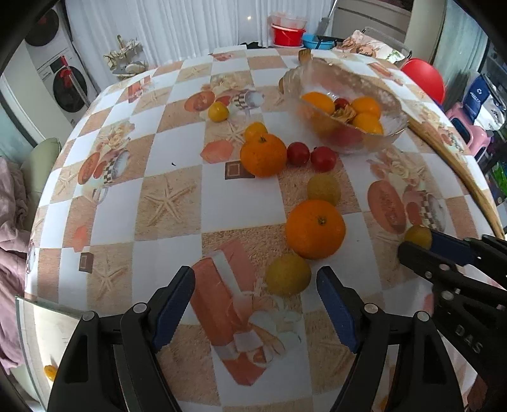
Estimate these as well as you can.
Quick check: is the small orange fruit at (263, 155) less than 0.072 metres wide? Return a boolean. True
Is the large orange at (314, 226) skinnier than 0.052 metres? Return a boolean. True
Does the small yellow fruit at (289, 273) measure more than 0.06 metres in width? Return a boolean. False
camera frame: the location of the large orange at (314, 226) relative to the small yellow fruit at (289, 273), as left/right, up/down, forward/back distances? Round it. Right by 0.01 metres, up by 0.03 metres, forward by 0.00 metres
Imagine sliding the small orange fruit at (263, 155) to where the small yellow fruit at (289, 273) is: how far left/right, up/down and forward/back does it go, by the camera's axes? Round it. Right by 0.01 metres, down by 0.08 metres, back by 0.03 metres
